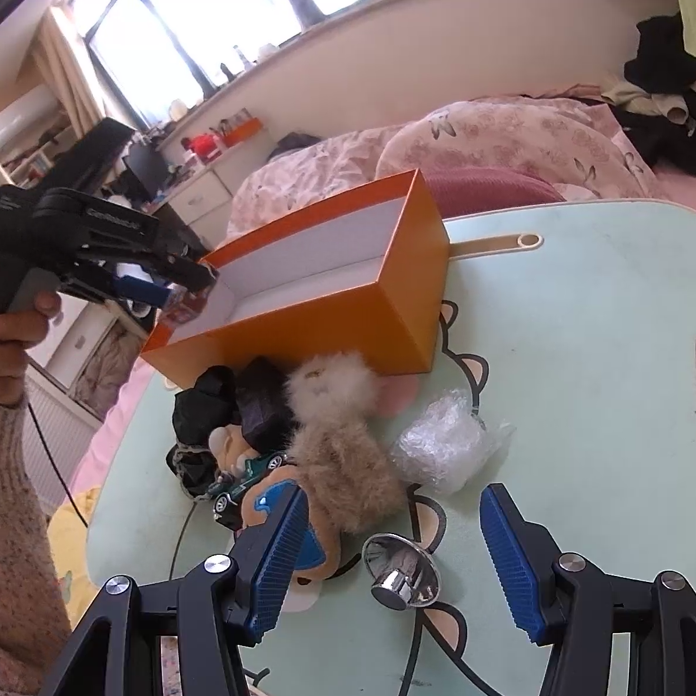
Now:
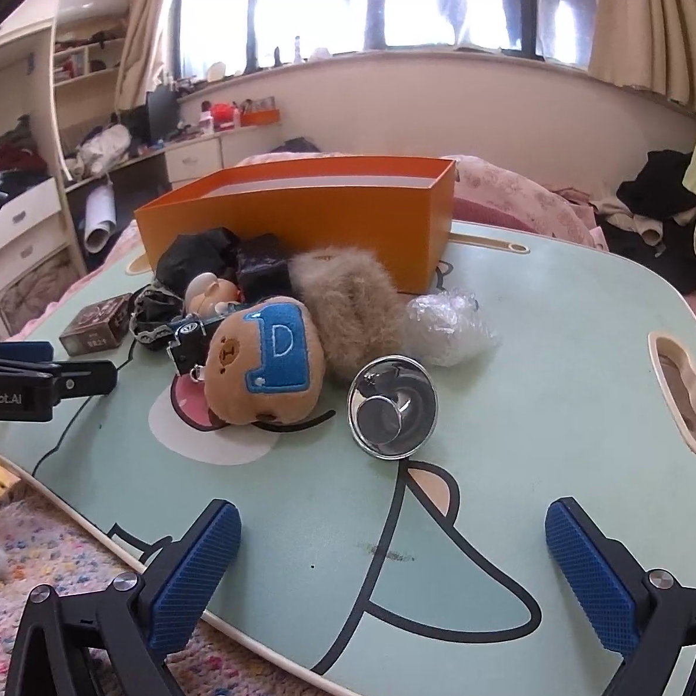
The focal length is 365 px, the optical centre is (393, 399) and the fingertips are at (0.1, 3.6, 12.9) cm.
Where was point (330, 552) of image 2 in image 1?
[370, 681]
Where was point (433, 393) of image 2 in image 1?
[432, 553]
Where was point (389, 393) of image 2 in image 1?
[386, 569]
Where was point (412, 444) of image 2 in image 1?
[418, 601]
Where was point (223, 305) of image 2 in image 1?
[242, 460]
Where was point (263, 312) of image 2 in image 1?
[268, 497]
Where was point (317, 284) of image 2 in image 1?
[300, 457]
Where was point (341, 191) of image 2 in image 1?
[304, 306]
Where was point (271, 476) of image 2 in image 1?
[322, 622]
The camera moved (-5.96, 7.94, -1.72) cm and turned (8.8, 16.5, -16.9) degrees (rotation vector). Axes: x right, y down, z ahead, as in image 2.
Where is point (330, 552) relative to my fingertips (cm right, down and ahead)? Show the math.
In image 1: (370, 681)
Lens distortion: too large to triangulate
Depth ≈ 11.2 cm
Right of the camera ≈ -2.1 cm
Down from the camera ≈ 5.1 cm
Offset = (right, down, depth) − fingertips = (-2.1, 5.1, 11.2) − (0.1, 3.6, 12.9) = (-2.2, 1.5, -1.7) cm
Between the fingers? maybe
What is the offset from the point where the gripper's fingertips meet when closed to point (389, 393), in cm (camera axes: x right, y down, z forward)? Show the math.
In image 1: (386, 569)
Lens distortion: small
Corrected for the turn = (386, 569) rotated by (-8.8, -16.5, 16.9) degrees = (204, 630)
Disparity in y = 630 − 393 = 237 px
Pixels from centre = 630 − 399 = 231 px
Depth = (focal length × move down − pixels from centre × move ahead) ÷ disparity = (365 × 7.94 − 231 × (-1.72)) ÷ 237 = (2898.1 − (-397.32)) ÷ 237 = 3295.42 ÷ 237 = 13.9 cm
Right of the camera = (x − centre x) × depth ÷ focal length = (389 − 393) × 13.9 ÷ 365 = -0.2 cm
Down from the camera = (y − centre y) × depth ÷ focal length = (393 − 399) × 13.9 ÷ 365 = -0.2 cm
Offset = (right, down, depth) − fingertips = (-0.2, -0.2, 13.9) − (0.1, 3.6, 12.9) = (-0.3, -3.8, 1.0) cm
Between the fingers? no
